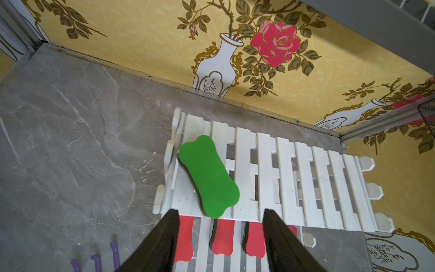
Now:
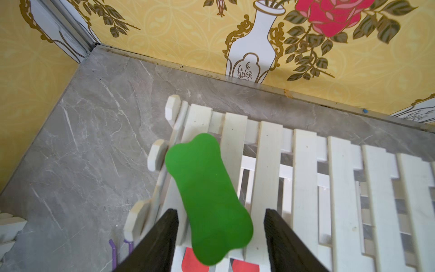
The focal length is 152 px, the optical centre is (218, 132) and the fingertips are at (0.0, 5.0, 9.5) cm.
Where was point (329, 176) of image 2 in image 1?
[278, 161]
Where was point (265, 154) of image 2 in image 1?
[240, 150]
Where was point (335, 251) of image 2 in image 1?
[283, 205]
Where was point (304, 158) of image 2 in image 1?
[264, 151]
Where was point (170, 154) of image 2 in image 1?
[182, 149]
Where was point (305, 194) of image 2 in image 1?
[266, 173]
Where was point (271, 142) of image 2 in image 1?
[244, 142]
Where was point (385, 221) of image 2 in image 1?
[307, 185]
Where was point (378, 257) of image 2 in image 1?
[304, 205]
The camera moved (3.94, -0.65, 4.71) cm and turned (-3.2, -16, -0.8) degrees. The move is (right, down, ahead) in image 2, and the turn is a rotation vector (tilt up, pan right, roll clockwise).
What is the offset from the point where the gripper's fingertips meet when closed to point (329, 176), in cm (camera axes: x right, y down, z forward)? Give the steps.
In image 1: (278, 161)
Lens distortion: small
With the camera's turn undone = (278, 161) rotated by (3.2, 16, 0.8) degrees = (333, 158)
Shift in y = 158 - 176 = -18 px
Pixels from centre = 158 - 132 = 26 px
Depth = (focal length * move down - pixels from centre * move ahead) / shift = (152 * (-0.65) - 26 * 4.71) / (-18) = (-98.8 - 122.46) / (-18) = -221.26 / (-18) = 12.3 cm
Right of the camera: about 9.0 cm
Down from the camera: about 3.4 cm
Offset = (right, down, depth) - fingertips = (9.0, 3.4, 12.3) - (0.0, 5.0, 9.5) = (9.0, -1.6, 2.8) cm
Would closing now pinch that exact spot? no
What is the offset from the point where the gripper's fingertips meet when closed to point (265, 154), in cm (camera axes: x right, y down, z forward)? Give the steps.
In image 1: (240, 150)
Lens distortion: small
With the camera's turn undone = (240, 150) rotated by (3.2, 16, 0.8) degrees = (286, 143)
Shift in x = 286 - 265 = 21 px
Pixels from centre = 286 - 218 = 68 px
Depth = (focal length * move right - pixels from centre * move ahead) / shift = (152 * 3.94 - 68 * 4.71) / 21 = (598.88 - 320.28) / 21 = 278.6 / 21 = 13.3 cm
Right of the camera = (x - centre x) * depth / focal length = (265 - 218) * 13.3 / 152 = 4.1 cm
Down from the camera = (y - centre y) * depth / focal length = (154 - 132) * 13.3 / 152 = 1.9 cm
Offset = (right, down, depth) - fingertips = (4.1, 1.9, 13.3) - (0.0, 5.0, 9.5) = (4.1, -3.1, 3.8) cm
Would closing now pinch that exact spot? no
